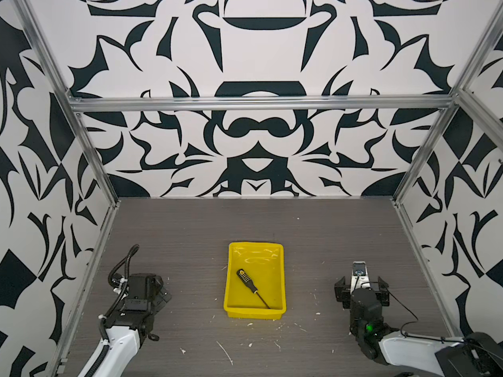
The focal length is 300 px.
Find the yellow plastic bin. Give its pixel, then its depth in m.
(255, 288), 0.958 m
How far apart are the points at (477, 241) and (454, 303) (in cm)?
21.5
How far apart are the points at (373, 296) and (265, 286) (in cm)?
36.0
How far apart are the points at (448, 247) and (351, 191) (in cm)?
41.4
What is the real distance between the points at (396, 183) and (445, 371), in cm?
92.2
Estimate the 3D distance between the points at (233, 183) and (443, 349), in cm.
91.7
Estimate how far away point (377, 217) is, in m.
1.205
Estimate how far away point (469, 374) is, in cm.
44.7
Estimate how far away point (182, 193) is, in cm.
126.3
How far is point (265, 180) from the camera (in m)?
1.218
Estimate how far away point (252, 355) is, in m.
0.845
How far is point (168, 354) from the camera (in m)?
0.860
